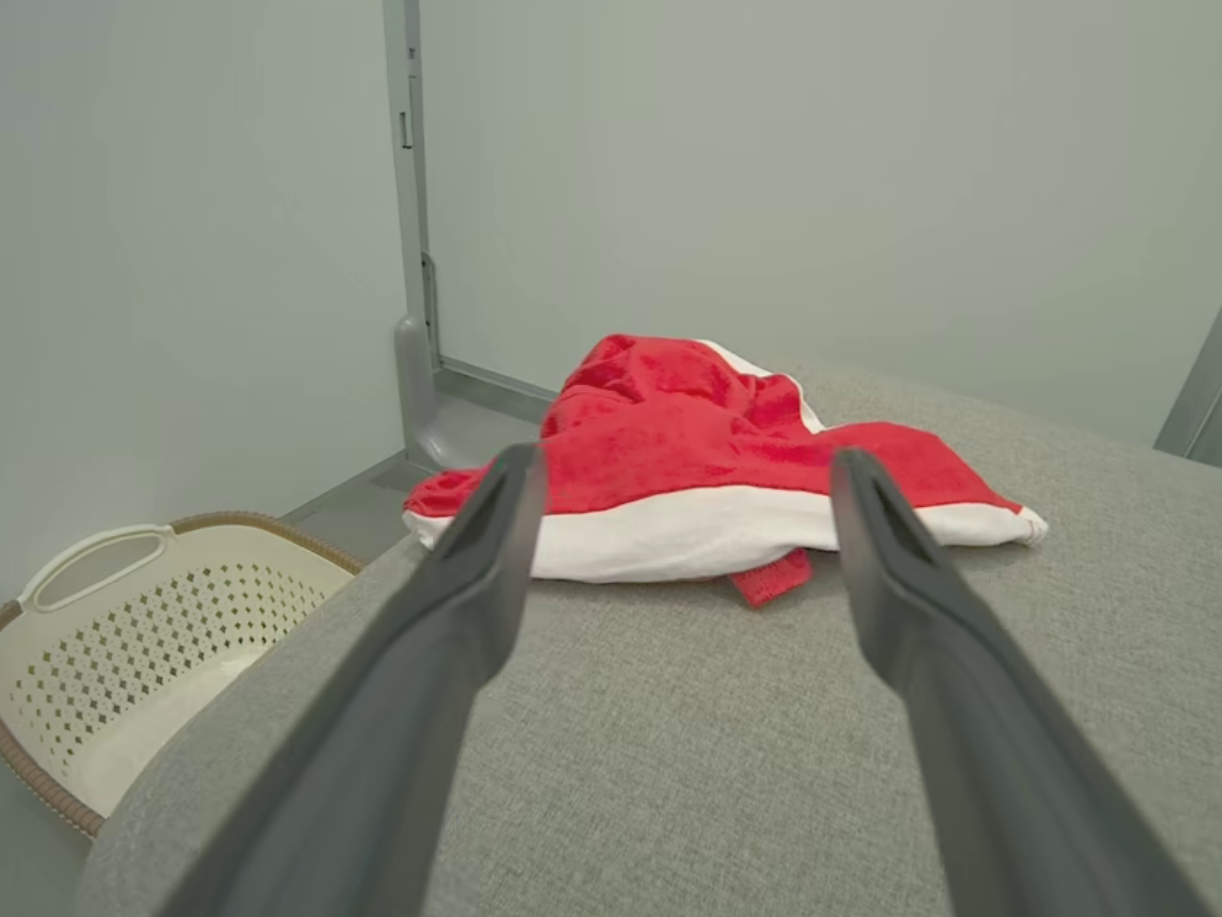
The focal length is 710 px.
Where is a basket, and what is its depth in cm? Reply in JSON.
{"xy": [128, 643], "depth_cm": 60.0}
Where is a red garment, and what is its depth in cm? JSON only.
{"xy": [711, 468], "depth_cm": 30.3}
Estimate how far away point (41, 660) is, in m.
0.533
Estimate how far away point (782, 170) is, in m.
0.802
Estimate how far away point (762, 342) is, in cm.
89.1
